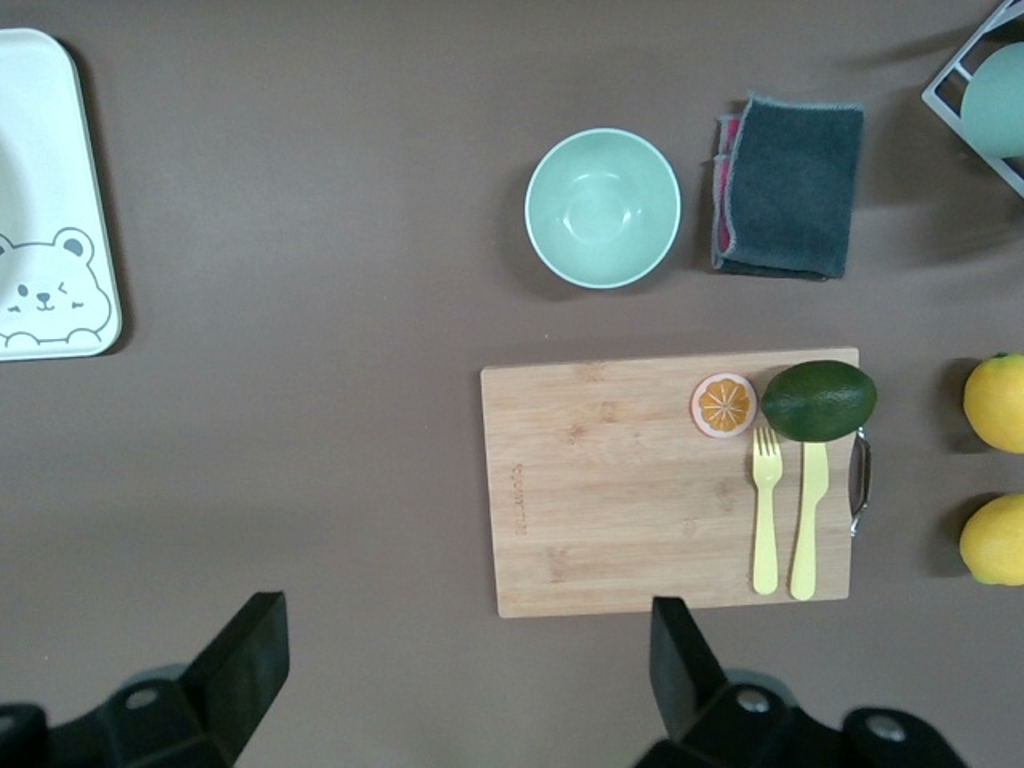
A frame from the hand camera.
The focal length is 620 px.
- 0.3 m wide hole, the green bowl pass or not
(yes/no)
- yes
